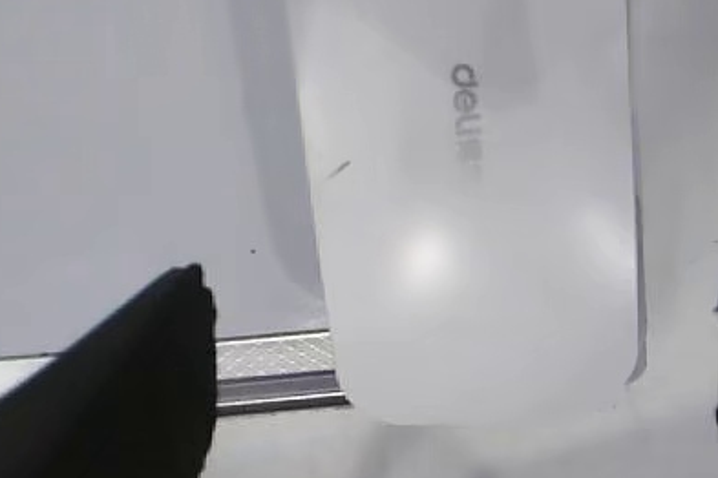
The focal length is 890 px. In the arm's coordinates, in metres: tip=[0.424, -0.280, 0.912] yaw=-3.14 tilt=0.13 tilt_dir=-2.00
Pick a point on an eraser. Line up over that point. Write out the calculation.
Eraser: pixel (455, 77)
Going straight down, the gripper lands at: (445, 181)
Offset right in the picture ~ 0.002 m
Offset up in the picture ~ 0.020 m
Picture right, in the arm's axes = (cos(yaw), sin(yaw)) = (cos(-3.14), sin(-3.14)) = (-1.000, -0.002)
Picture up, in the arm's axes = (-sin(yaw), cos(yaw)) = (0.002, -1.000)
Move = offset right * picture right + offset up * picture up = 0.002 * (-1.000, -0.002) + 0.020 * (0.002, -1.000) = (-0.002, -0.020) m
New position = tip + move = (0.424, -0.280) + (-0.002, -0.020) = (0.422, -0.300) m
Distance to move = sqrt((-0.002)**2 + (-0.020)**2) = 0.02010 m
Lined up before moving (within 0.02 m)? 0.02010 >= 0.02, so no
